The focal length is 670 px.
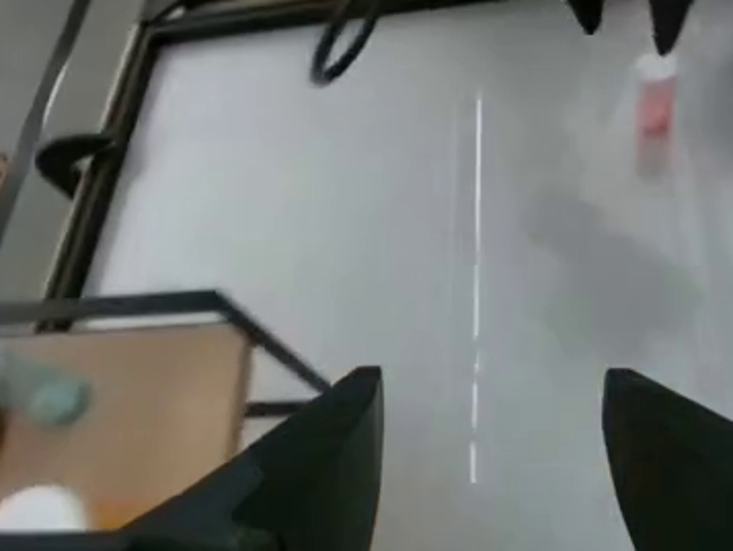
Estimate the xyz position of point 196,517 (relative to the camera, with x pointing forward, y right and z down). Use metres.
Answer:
(0.062, -0.015, 0.022)

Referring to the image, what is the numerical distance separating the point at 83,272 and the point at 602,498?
1.433 feet

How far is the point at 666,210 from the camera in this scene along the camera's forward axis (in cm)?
43.7

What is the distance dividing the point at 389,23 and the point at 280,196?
0.19 metres

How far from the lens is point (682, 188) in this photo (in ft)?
1.45

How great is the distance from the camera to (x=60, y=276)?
1.855ft

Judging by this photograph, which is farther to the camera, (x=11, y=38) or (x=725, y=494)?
(x=11, y=38)

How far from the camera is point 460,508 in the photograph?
0.39 meters

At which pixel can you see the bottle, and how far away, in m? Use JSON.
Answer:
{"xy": [656, 99], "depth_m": 0.436}

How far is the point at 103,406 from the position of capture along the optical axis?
1.066ft

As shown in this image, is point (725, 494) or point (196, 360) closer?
point (725, 494)

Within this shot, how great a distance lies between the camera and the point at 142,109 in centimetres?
64.0

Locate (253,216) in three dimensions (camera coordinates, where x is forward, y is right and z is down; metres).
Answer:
(0.544, -0.089, -0.047)

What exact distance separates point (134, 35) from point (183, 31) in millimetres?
53

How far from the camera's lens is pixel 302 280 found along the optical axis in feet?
1.65

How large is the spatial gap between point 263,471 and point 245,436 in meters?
0.41

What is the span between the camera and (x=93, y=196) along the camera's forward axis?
592 mm

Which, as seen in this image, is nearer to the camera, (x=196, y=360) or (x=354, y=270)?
(x=196, y=360)
